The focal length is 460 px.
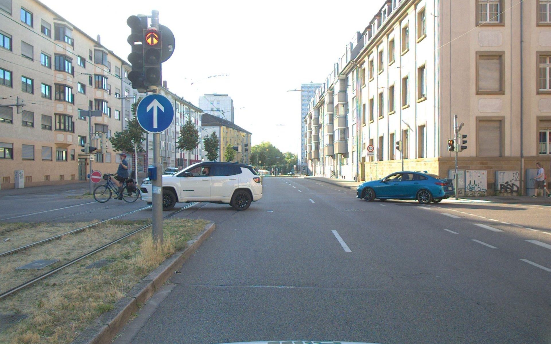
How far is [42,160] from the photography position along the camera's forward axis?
42050 millimetres

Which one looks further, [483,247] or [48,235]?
[48,235]

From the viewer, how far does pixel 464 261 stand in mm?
7909

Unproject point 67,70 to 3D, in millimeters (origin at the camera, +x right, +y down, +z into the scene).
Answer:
(-21051, -9316, 45931)

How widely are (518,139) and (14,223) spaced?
944 inches

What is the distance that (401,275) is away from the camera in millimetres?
6746

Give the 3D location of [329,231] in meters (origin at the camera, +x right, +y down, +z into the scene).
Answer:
(1.20, 1.45, 11.25)

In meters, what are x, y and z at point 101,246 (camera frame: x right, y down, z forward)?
(-3.42, 1.41, 8.86)

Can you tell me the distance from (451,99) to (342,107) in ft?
105

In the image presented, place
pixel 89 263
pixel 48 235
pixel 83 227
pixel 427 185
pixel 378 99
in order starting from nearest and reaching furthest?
pixel 89 263
pixel 48 235
pixel 83 227
pixel 427 185
pixel 378 99

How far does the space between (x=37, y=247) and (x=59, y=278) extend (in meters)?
2.94

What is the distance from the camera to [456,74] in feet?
82.5

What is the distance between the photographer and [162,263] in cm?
675

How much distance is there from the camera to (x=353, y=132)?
49.1 m

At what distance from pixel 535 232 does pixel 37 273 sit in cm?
1091

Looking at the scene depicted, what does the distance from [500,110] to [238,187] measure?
54.1 feet

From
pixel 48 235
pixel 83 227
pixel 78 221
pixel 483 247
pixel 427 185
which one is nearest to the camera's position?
pixel 483 247

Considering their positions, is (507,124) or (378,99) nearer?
(507,124)

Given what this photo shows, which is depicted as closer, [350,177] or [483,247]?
[483,247]

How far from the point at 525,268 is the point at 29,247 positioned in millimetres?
8567

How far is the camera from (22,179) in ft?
125

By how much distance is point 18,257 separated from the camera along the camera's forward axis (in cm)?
778

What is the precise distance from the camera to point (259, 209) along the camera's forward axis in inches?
665
